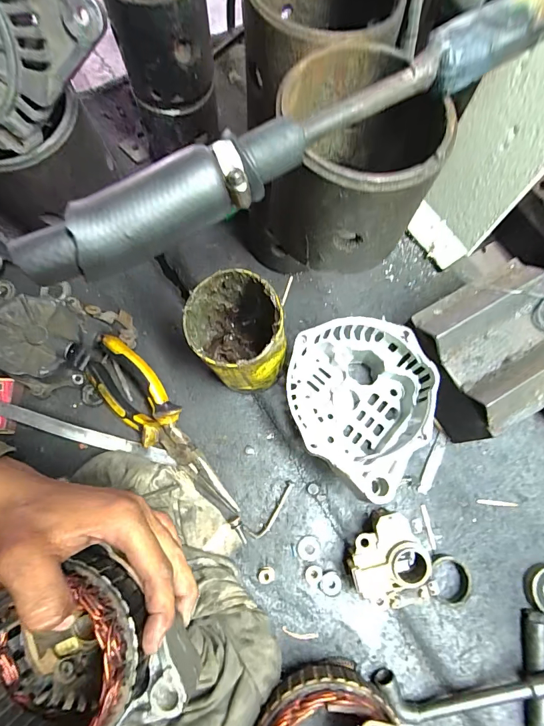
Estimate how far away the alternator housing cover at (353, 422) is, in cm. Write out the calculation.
Endpoints: (370, 317), (370, 502)
Physical size ~ 16.6 cm
Size in the image = 502 - 317 = 185 px
Focal length ~ 380 px
Depth = focal length * physical size / size in the image = 380 * 16.6 / 185 = 34.1 cm
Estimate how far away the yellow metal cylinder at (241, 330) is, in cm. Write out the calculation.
Endpoints: (234, 268), (234, 391)
Physical size ~ 10.7 cm
Size in the image = 391 - 268 = 123 px
Depth = focal length * physical size / size in the image = 380 * 10.7 / 123 = 33.1 cm
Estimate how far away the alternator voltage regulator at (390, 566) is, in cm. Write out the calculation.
Endpoints: (389, 512), (389, 610)
Physical size ~ 8.4 cm
Size in the image = 610 - 512 = 98 px
Depth = focal length * physical size / size in the image = 380 * 8.4 / 98 = 32.6 cm
